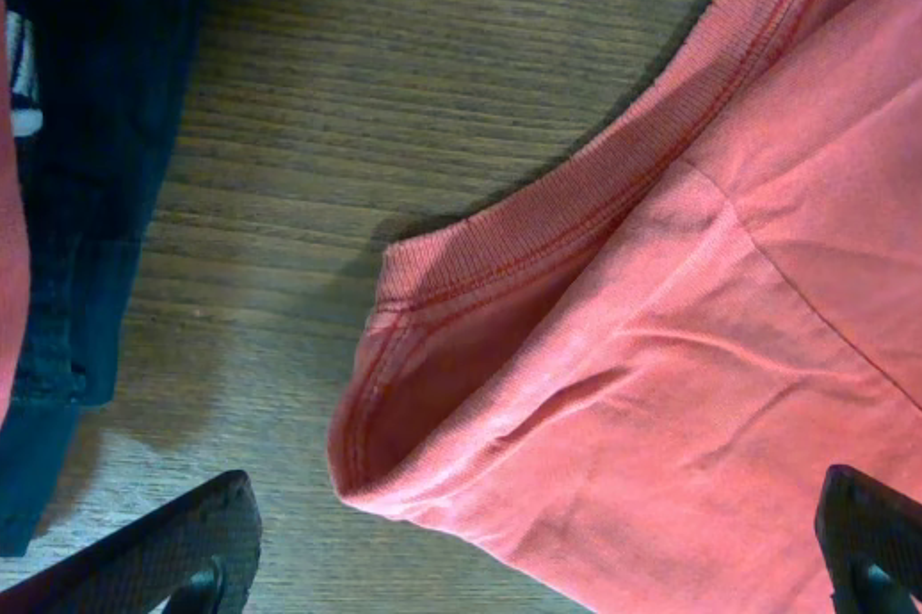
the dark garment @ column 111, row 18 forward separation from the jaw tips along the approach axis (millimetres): 52
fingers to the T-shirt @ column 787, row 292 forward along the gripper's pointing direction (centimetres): 8
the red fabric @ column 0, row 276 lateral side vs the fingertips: left
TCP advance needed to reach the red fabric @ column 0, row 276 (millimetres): 22
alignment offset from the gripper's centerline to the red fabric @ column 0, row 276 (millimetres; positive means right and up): -95, 30
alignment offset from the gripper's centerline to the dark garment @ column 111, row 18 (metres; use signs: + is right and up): -0.08, 0.07
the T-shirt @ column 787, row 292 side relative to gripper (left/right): right
